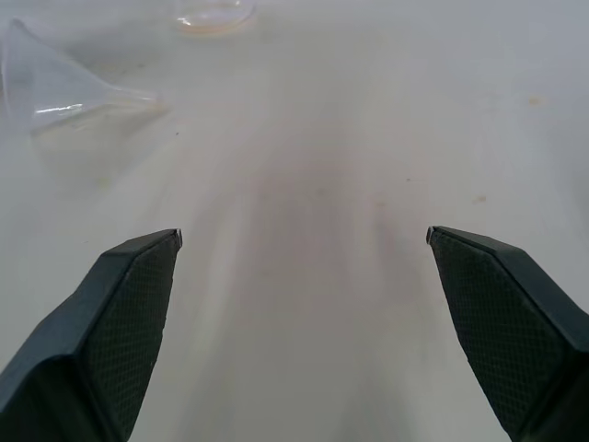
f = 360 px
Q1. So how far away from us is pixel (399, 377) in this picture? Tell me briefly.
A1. In this image, the depth of pixel (399, 377) is roughly 108 mm.

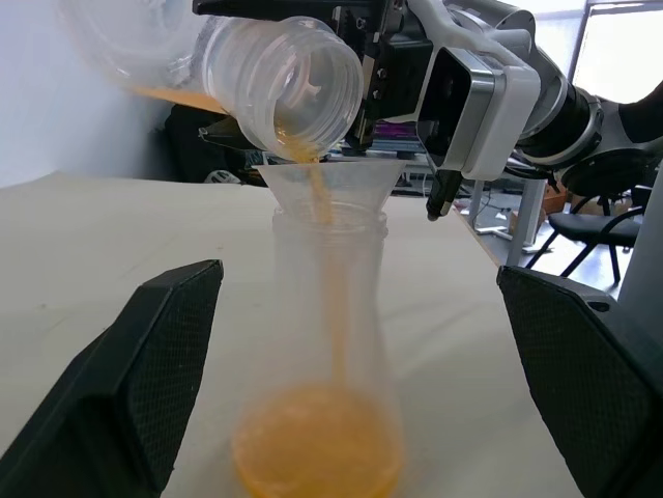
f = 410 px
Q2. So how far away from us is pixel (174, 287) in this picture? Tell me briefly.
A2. In this image, the depth of pixel (174, 287) is roughly 76 mm.

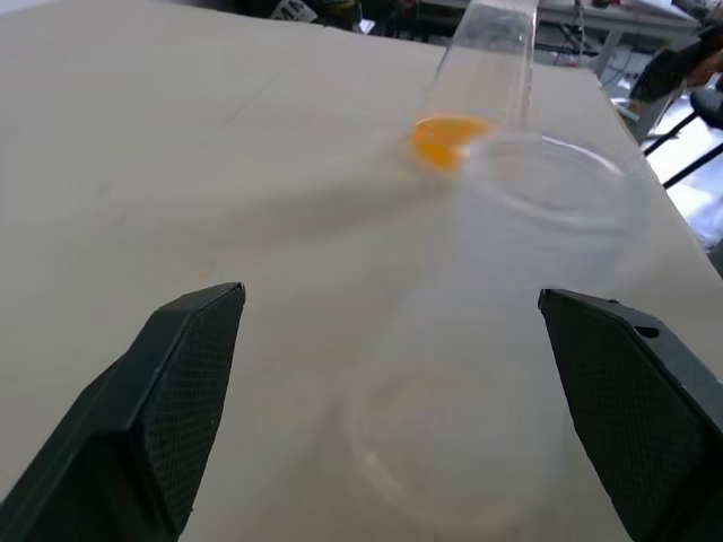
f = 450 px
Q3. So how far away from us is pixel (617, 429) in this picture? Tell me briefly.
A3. In this image, the depth of pixel (617, 429) is roughly 73 mm.

